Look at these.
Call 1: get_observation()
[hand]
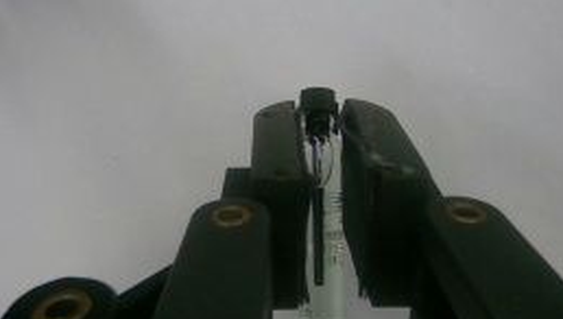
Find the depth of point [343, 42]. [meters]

Approx. 0.148 m

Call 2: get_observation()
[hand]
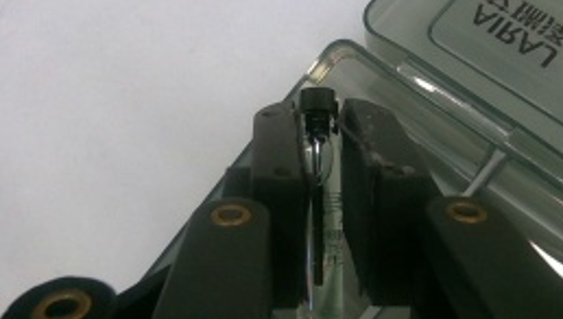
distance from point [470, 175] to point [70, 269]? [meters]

Approx. 0.147 m

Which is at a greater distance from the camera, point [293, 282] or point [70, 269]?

Point [70, 269]

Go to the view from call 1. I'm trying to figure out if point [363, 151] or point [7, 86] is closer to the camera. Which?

Point [363, 151]

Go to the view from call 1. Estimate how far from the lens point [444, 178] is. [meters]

Approx. 0.133 m

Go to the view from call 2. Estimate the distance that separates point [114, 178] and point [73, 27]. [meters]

Approx. 0.071 m

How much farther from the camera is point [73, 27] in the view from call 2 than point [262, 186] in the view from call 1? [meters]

0.122 m

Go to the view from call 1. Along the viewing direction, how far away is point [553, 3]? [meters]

Approx. 0.132 m

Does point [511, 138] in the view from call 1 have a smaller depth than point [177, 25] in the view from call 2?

Yes

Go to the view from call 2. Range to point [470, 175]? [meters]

Approx. 0.144 m

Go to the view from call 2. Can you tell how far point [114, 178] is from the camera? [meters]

Approx. 0.182 m

